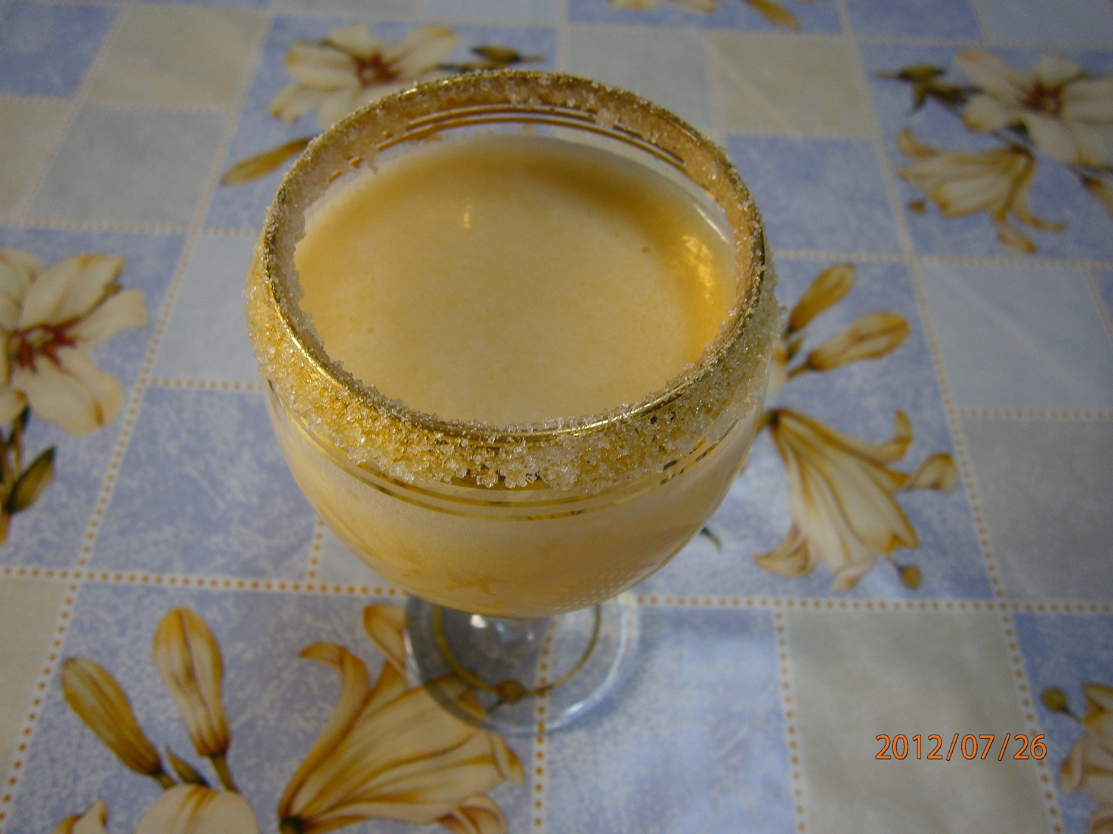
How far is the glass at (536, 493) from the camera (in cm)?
14.6
